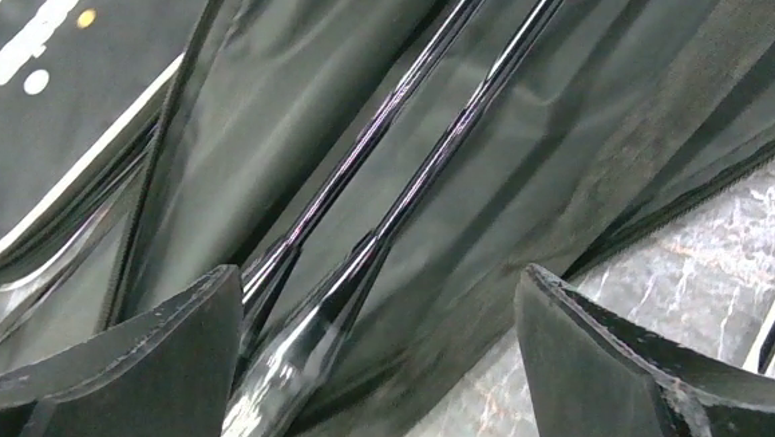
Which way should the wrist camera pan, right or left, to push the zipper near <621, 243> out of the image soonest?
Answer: left
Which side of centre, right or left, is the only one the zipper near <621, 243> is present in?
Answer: right
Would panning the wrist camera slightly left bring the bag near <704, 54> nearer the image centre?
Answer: no
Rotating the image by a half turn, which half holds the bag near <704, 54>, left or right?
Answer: left
